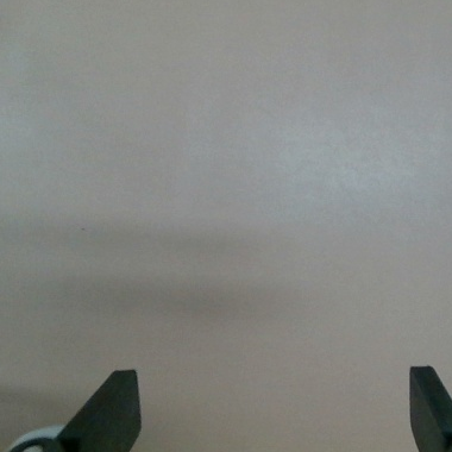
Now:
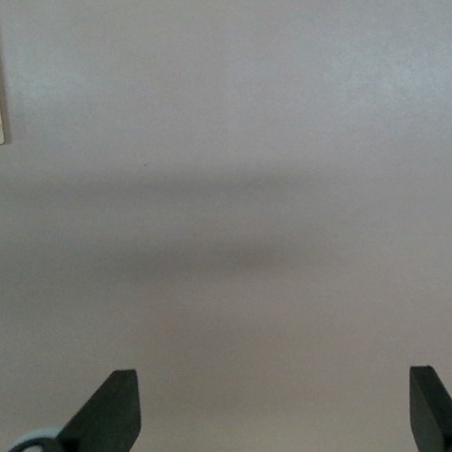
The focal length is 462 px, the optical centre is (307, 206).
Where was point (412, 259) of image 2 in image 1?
[341, 355]
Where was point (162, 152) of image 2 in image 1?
[103, 219]
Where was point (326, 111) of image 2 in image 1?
[274, 199]
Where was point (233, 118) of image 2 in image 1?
[182, 194]
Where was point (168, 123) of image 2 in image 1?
[114, 190]
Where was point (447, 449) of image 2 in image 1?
on the gripper
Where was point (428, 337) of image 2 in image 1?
[350, 437]
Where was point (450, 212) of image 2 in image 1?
[382, 311]
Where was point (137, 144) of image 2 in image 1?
[78, 207]
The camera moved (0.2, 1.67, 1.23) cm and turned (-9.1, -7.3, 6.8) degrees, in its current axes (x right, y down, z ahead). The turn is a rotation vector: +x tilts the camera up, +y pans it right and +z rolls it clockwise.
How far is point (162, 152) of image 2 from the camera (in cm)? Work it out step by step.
Match in image 1: (103, 219)
Lens distortion: small
Corrected for the turn = (103, 219) rotated by (9.1, 7.3, -6.8) degrees = (168, 166)
Parallax in y = 166 − 152 = 14 px
Pixels from centre = 166 − 206 = -40 px
Depth = (focal length × move down − pixels from centre × move ahead) / parallax = (462 × 1.67 − (-40) × 1.23) / 14 = (771.54 − (-49.2)) / 14 = 820.74 / 14 = 58.6 cm
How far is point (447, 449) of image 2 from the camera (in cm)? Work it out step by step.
Match in image 1: it moves with the camera, so can't triangulate
Depth ≈ 11.6 cm
